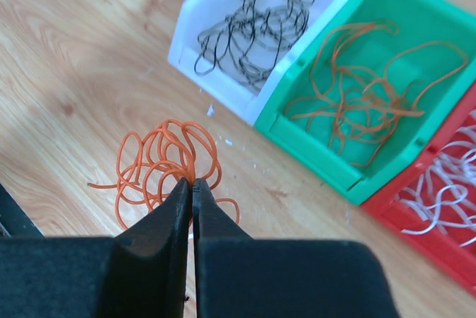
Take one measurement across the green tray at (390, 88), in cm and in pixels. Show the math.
Real span: about 12.0 cm
Edge pixels: (320, 34), (439, 125)
Span in the image = sqrt((439 - 320)^2 + (125 - 34)^2) = 150 px
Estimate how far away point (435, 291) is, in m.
0.274
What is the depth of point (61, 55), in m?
0.389
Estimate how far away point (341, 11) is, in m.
0.270
